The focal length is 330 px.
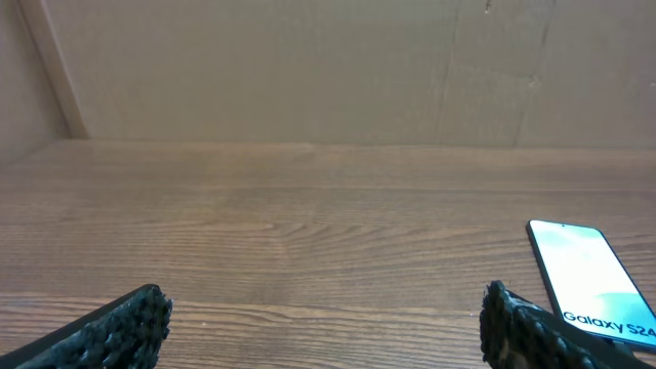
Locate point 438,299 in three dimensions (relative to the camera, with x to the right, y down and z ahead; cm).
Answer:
(10.1, 10.6, 30.6)

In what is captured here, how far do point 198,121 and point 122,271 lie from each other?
0.35 metres

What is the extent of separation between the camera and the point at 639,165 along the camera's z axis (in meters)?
0.54

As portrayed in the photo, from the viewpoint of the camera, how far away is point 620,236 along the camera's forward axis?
0.38m

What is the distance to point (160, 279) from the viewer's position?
333 mm

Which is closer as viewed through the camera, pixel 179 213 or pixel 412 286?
pixel 412 286

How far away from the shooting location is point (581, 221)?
407mm

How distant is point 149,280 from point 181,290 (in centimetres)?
4.2

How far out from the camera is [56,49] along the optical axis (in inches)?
22.87

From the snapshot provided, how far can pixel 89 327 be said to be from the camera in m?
0.07

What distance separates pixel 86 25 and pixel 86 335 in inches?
26.82

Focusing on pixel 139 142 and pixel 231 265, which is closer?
pixel 231 265

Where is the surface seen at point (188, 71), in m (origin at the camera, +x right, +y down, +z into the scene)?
(-0.248, -0.200, 0.583)

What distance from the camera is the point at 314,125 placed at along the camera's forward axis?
617mm

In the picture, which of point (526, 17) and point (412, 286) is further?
point (526, 17)

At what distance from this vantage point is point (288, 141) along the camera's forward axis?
631 millimetres

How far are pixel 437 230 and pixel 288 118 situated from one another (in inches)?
13.60

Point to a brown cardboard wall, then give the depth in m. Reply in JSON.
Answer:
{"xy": [306, 71], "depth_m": 0.571}
